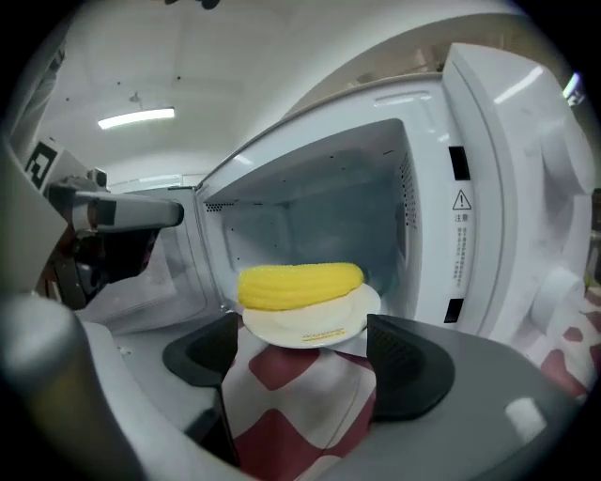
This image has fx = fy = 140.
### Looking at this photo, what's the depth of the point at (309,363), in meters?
Its depth is about 0.140 m.

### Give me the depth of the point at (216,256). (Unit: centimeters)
Maybe 23.4 cm.

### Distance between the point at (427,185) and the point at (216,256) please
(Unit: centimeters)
Best guess: 29.3 cm.

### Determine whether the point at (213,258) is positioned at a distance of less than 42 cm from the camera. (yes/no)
Yes.

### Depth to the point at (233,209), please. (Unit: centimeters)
Close to 27.0 cm.

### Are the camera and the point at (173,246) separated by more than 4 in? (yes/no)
Yes.

